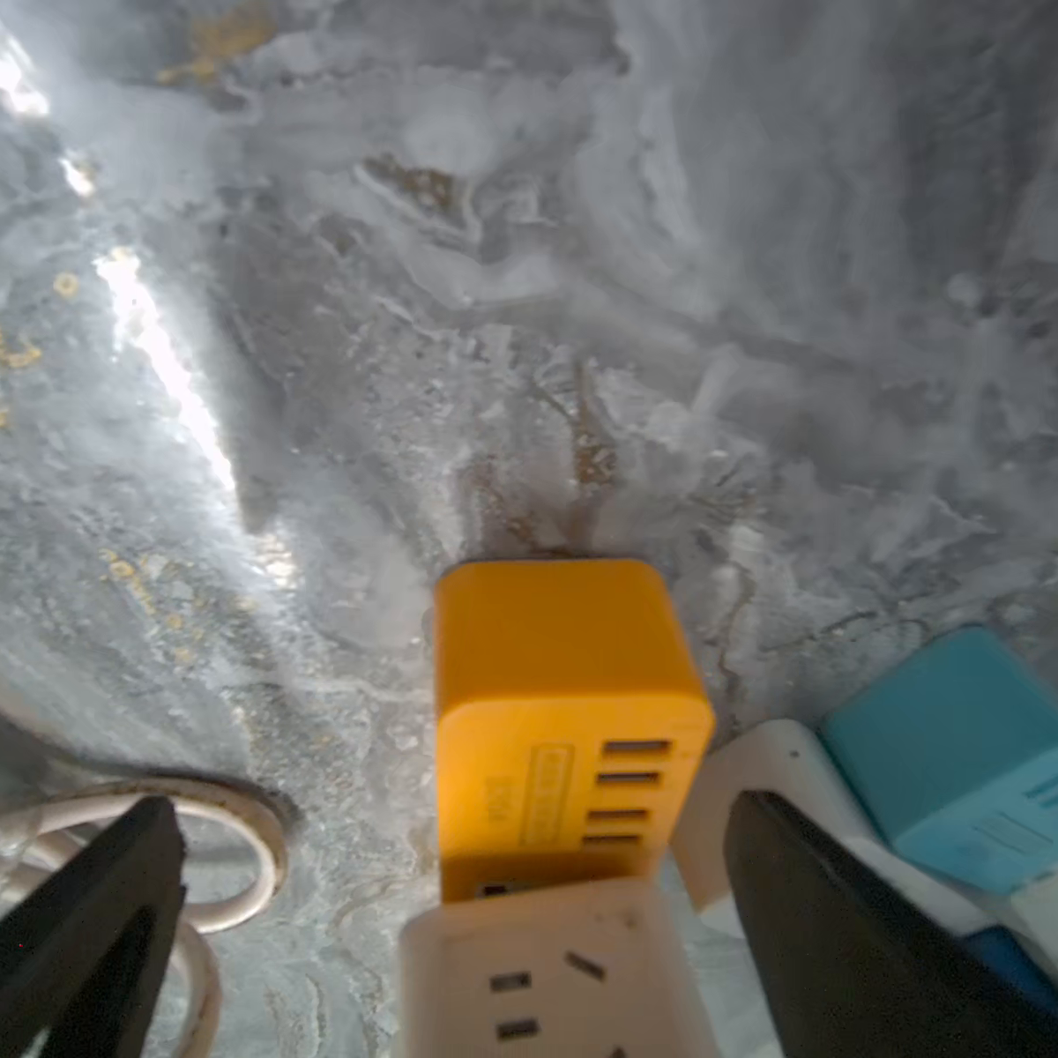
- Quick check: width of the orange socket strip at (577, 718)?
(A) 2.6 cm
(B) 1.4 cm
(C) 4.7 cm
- (C)
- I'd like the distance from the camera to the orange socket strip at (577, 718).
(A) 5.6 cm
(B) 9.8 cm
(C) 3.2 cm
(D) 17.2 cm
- (B)
